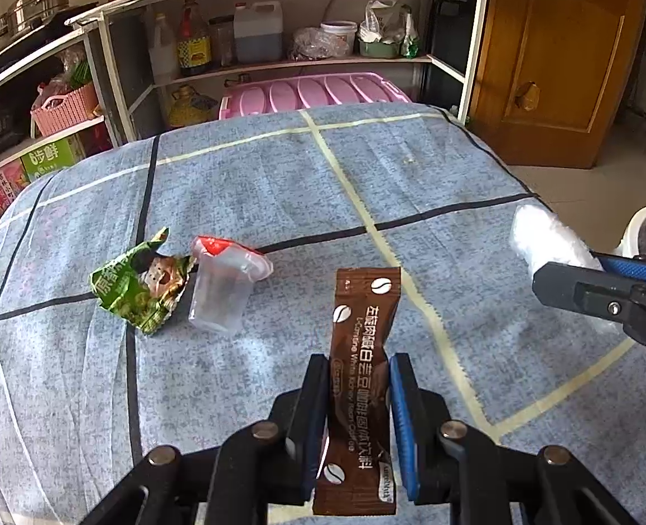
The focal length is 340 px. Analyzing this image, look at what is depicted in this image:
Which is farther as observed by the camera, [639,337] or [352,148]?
[352,148]

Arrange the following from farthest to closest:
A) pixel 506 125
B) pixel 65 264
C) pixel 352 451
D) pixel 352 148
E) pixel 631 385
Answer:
pixel 506 125, pixel 352 148, pixel 65 264, pixel 631 385, pixel 352 451

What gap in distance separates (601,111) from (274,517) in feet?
5.621

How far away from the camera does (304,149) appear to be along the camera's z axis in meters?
0.310

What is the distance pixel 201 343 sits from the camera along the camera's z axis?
17.5 cm

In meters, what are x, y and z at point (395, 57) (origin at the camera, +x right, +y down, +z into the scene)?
(0.232, -0.712, 1.018)

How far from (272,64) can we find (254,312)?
1052mm

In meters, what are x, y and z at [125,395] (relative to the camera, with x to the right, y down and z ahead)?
(-0.108, 0.070, 0.153)

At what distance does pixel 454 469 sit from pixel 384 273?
81mm

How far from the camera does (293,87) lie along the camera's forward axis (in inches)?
38.12

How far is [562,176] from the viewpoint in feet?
3.969

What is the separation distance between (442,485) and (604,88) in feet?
5.389

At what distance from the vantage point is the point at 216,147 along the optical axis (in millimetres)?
319

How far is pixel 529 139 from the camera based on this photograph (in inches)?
44.76

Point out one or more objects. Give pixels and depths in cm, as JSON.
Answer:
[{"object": "tabletop", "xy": [251, 205], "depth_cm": 25.5}, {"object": "coffee sachet", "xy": [362, 383], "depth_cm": 10.8}]

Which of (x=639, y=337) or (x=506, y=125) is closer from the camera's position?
(x=639, y=337)

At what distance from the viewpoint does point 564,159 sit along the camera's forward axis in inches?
47.86

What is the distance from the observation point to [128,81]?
0.771 m
